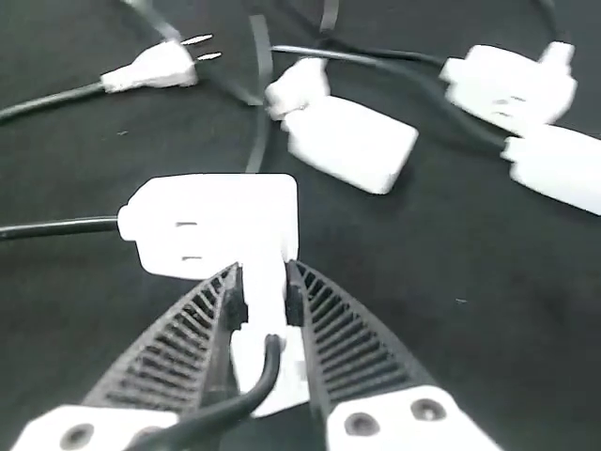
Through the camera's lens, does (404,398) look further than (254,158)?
No

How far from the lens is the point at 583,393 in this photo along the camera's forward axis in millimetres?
171

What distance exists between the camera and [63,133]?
0.659 ft

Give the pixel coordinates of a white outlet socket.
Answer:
(211, 225)

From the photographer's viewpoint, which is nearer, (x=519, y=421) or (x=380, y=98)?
(x=519, y=421)

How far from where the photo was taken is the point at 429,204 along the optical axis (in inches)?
7.95

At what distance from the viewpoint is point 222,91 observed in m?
0.22

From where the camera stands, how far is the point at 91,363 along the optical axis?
0.16m

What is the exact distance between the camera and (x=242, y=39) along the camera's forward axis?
9.34 inches

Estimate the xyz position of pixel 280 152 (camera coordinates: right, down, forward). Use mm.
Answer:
(-7, -32, 207)

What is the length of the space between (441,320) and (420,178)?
0.07 metres

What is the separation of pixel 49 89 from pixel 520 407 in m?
0.25

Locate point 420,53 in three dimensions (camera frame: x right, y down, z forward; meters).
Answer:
(0.072, -0.095, 0.246)

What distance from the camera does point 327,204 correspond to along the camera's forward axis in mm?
197

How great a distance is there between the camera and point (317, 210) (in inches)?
7.68

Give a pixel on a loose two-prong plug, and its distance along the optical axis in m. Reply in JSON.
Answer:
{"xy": [154, 67], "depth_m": 0.212}

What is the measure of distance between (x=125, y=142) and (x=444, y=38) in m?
0.19

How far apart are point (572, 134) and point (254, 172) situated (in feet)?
0.50

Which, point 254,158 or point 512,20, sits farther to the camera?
point 512,20

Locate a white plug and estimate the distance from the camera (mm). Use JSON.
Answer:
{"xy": [265, 316], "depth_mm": 116}
